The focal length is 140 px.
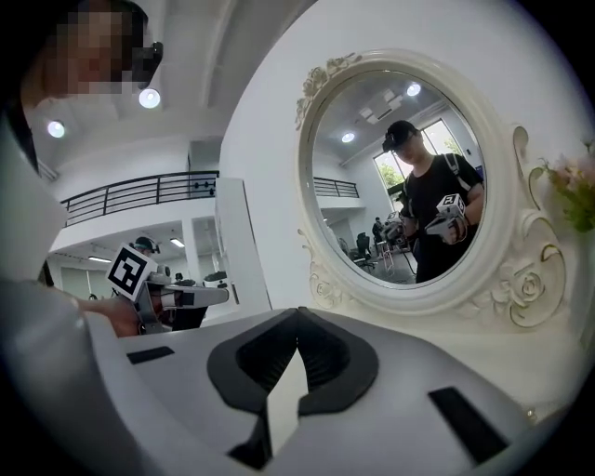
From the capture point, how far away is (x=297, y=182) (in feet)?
1.515

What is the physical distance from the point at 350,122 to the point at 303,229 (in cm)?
36.2

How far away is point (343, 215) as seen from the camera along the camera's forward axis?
0.394 m

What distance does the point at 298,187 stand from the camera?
0.464 metres

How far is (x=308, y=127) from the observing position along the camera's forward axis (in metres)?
0.396

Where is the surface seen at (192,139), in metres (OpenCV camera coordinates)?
(-2.922, -2.751, 2.853)

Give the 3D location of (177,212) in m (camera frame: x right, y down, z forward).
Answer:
(-2.573, -0.567, 2.405)

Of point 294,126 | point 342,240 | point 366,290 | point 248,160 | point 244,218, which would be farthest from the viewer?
point 244,218

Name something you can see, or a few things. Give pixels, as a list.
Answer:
- mirror (409, 181)

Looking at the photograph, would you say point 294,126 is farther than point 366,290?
Yes

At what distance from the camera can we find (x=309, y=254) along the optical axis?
0.501 metres

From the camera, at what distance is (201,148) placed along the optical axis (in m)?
3.246

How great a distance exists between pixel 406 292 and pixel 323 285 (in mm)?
250

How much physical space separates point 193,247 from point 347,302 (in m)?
3.084

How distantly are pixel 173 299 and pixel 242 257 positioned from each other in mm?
981

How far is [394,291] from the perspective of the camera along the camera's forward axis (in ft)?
0.885

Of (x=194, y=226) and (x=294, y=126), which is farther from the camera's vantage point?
(x=194, y=226)

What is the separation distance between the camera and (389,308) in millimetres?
265
